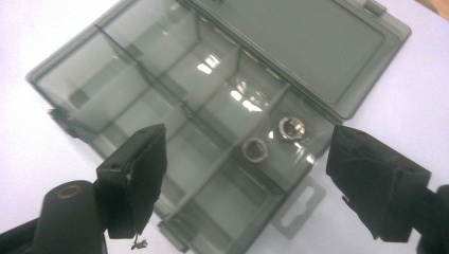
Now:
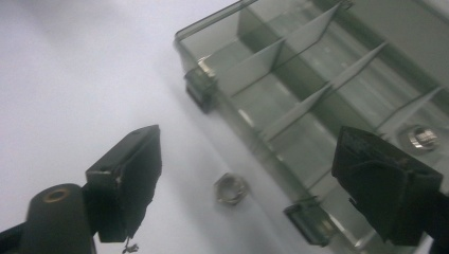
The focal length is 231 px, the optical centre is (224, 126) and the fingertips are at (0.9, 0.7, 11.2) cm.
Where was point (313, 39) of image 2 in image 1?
[182, 50]
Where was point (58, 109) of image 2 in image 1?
out of view
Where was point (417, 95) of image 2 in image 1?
[277, 91]
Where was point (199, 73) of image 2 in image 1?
[60, 111]
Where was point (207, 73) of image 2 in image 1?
[66, 110]
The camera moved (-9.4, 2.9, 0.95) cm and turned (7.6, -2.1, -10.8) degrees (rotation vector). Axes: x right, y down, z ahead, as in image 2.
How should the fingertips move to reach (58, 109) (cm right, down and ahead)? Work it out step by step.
Same point in image 1: out of view, so can't triangulate
Depth by eye ≈ 18.7 cm
Right of the camera = (x - centre x) × depth / focal length = (58 - 224) × 18.7 / 231 = -13.4 cm
Down from the camera = (y - centre y) × depth / focal length = (109 - 126) × 18.7 / 231 = -1.4 cm
Offset = (right, down, depth) - fingertips = (-13.4, -1.4, 18.7) - (0.9, 0.7, 11.2) = (-14.3, -2.1, 7.5) cm
If I closed now, would that point be between the fingertips? no
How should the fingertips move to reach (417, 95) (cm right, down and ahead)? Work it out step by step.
Same point in image 1: (277, 91)
Lens distortion: small
Corrected for the turn = (277, 91) rotated by (-7.6, 2.1, 10.8) degrees = (288, 133)
Shift in x = 288 - 417 = -129 px
Pixels from centre = 288 - 224 = 64 px
Depth = (focal length × move right - pixels from centre × move ahead) / shift = (231 × (-9.4) - 64 × 0.95) / (-129) = (-2171.4 - 60.8) / (-129) = -2232.2 / (-129) = 17.3 cm
Right of the camera ≈ 14.7 cm
Down from the camera ≈ -2.3 cm
Offset = (right, down, depth) - fingertips = (14.7, -2.3, 17.3) - (0.9, 0.7, 11.2) = (13.8, -3.0, 6.1) cm
If I closed now, would that point be between the fingertips? no
